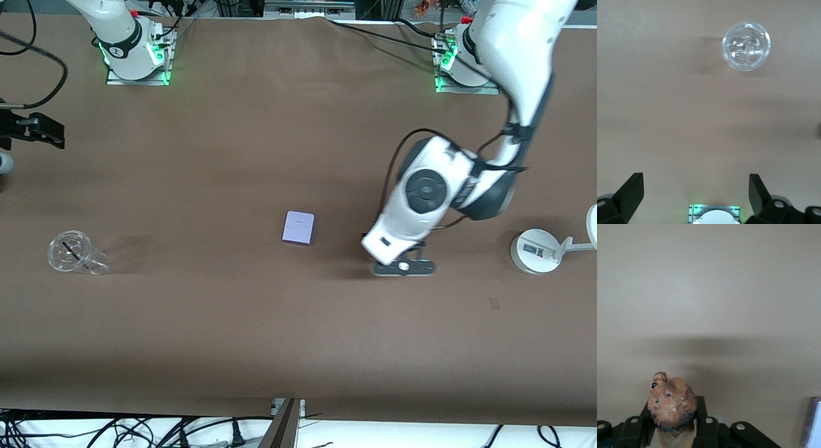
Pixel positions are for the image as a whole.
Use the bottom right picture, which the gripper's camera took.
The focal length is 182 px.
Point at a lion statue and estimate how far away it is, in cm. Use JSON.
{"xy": [671, 404], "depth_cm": 11.8}
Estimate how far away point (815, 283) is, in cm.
26.3
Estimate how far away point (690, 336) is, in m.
0.278
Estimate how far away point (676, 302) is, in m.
0.272
